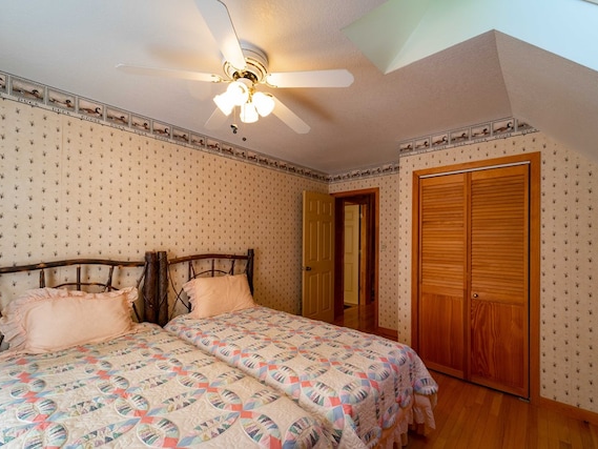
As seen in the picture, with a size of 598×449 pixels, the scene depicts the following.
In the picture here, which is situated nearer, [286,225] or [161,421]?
[161,421]

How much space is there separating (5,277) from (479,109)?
3652mm

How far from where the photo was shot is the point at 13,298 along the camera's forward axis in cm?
187

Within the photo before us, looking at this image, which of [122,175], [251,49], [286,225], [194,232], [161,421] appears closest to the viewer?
[161,421]

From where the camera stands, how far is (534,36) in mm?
1147

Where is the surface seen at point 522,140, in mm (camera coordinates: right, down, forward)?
(1953, -733, 2245)

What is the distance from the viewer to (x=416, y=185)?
2860mm

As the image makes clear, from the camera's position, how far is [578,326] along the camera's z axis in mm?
1988

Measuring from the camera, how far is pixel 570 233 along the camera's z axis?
2028mm

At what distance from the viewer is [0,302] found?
1.83 meters

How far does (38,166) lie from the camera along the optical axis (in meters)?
1.97

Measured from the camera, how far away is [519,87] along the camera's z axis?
5.44ft

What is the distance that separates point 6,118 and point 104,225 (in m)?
0.88

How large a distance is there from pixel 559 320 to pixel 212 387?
8.62ft

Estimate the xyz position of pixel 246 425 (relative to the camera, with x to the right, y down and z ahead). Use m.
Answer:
(-0.20, 0.78, 1.05)

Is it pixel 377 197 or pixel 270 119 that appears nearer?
pixel 270 119

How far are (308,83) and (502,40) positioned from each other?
99cm

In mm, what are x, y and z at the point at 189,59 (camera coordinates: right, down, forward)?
(-649, -988, 1638)

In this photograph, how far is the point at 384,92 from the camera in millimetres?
1882

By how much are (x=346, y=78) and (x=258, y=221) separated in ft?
7.58

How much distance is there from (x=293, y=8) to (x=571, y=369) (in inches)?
123

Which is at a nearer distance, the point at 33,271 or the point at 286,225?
the point at 33,271

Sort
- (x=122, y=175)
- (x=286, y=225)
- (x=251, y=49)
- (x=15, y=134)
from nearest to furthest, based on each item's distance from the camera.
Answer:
1. (x=251, y=49)
2. (x=15, y=134)
3. (x=122, y=175)
4. (x=286, y=225)
